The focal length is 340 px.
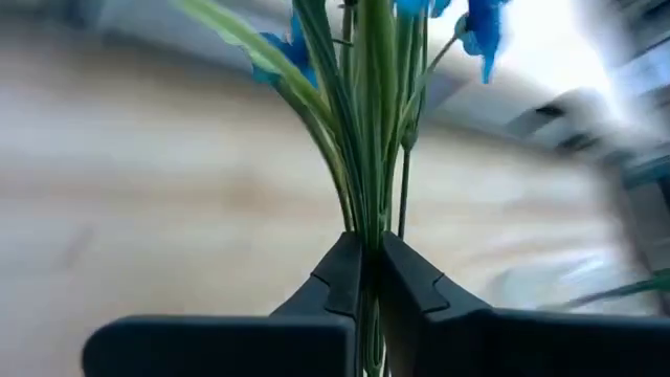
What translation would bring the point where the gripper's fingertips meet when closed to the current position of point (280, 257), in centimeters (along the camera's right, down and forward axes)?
(-4.7, 2.3, 10.8)

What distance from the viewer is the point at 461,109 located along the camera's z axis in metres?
0.368

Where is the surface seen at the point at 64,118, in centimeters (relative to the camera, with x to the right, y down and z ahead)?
(-14.3, -3.8, 17.5)

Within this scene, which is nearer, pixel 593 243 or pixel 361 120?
pixel 361 120

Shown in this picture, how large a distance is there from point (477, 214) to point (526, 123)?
0.596 feet

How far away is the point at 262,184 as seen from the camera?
0.226 meters

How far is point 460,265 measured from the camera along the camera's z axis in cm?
30.8

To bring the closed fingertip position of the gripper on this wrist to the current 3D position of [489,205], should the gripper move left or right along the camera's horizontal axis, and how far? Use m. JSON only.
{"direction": "right", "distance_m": 0.153}

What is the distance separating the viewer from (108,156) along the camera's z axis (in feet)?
0.596

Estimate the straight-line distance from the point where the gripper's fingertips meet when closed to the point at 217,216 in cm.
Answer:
12.5

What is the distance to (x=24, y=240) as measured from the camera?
15.4 centimetres

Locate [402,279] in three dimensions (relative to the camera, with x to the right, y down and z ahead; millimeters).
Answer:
(14, 19, 72)

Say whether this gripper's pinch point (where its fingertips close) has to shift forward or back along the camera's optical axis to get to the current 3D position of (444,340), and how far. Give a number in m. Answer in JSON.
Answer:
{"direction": "back", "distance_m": 0.058}

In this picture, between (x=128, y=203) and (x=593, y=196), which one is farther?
(x=593, y=196)

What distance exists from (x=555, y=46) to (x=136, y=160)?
75.9cm

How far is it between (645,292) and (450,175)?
43.1 cm

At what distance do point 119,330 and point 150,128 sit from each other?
19.2cm

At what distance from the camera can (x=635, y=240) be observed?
553mm

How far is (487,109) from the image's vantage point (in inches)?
15.56

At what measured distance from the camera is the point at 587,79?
2.304ft

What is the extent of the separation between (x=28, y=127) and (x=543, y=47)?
734 mm

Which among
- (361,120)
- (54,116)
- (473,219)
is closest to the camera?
(361,120)

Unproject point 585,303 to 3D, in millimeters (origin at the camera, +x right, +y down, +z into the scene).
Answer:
(305, 137, 411)

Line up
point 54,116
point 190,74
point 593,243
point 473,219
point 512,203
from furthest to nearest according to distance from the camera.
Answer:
1. point 593,243
2. point 512,203
3. point 473,219
4. point 190,74
5. point 54,116

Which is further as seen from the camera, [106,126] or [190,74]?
[190,74]

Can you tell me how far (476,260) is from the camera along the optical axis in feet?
1.062

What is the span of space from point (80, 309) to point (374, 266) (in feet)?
0.493
